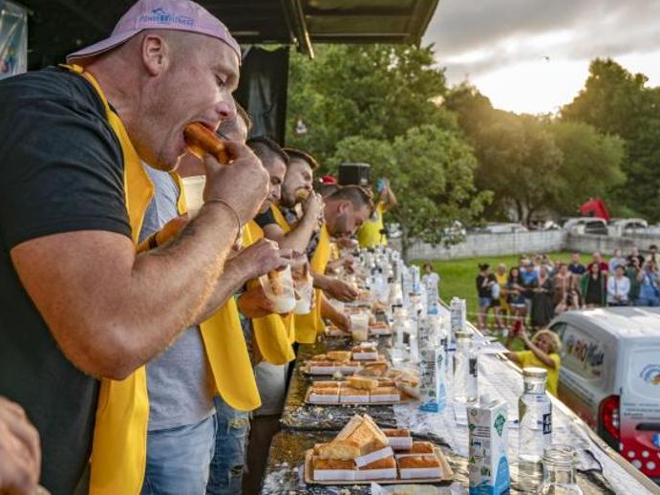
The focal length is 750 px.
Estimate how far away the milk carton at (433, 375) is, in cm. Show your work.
Endpoints: (433, 346), (433, 412)
Physical span ≈ 31.6 cm
Apparent span = 412 − 346 = 66 px
Depth = focal length × physical span / apparent span = 750 × 31.6 / 66 = 359.1 cm
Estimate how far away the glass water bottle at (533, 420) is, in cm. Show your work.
Endpoints: (535, 367), (535, 462)
Physical span ≈ 33.8 cm
Apparent span = 462 − 367 = 95 px
Depth = focal length × physical span / apparent span = 750 × 33.8 / 95 = 266.8 cm
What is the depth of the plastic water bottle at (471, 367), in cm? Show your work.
Endpoints: (470, 341), (470, 401)
Physical span ≈ 28.5 cm
Apparent span = 401 − 341 = 60 px
Depth = focal length × physical span / apparent span = 750 × 28.5 / 60 = 356.2 cm
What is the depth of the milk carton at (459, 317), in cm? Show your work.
Endpoints: (454, 297), (455, 338)
Physical span ≈ 26.3 cm
Apparent span = √((455 − 454)² + (338 − 297)²) = 41 px
Depth = focal length × physical span / apparent span = 750 × 26.3 / 41 = 481.1 cm
